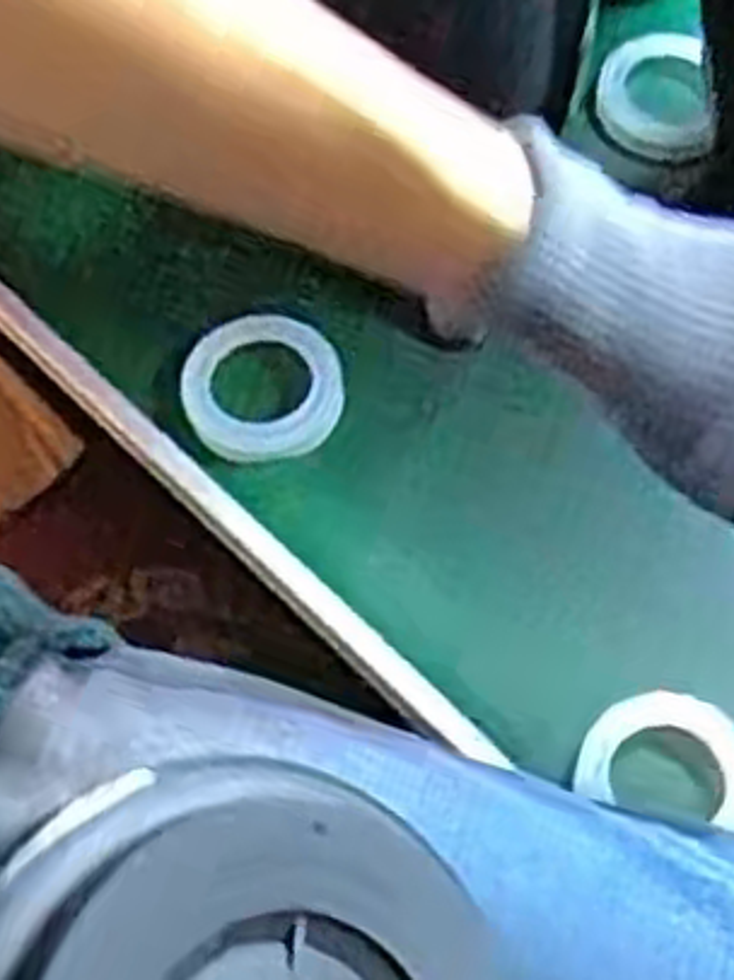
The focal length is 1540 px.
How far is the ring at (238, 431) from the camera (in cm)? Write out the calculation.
Edges: (178, 388), (345, 388)
Actual size ≈ 6.2 cm
Apparent size = 345 − 178 = 167 px
Depth = focal length × actual size ÷ apparent size = 1540 × 6.2 ÷ 167 = 57.2 cm
